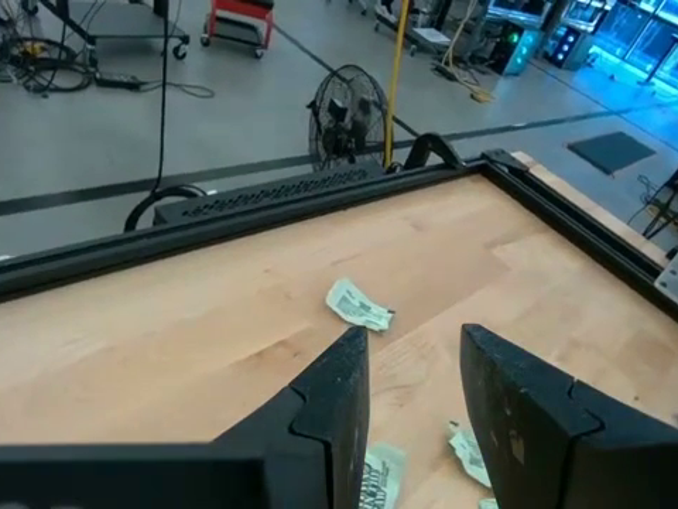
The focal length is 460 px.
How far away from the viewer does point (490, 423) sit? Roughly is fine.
84 mm
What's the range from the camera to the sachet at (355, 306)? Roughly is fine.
397 mm
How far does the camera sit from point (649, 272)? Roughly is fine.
588 mm
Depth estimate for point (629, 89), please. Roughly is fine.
4699 mm
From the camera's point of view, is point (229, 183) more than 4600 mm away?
no
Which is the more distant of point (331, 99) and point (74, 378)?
point (331, 99)
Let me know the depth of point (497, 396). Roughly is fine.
80 mm
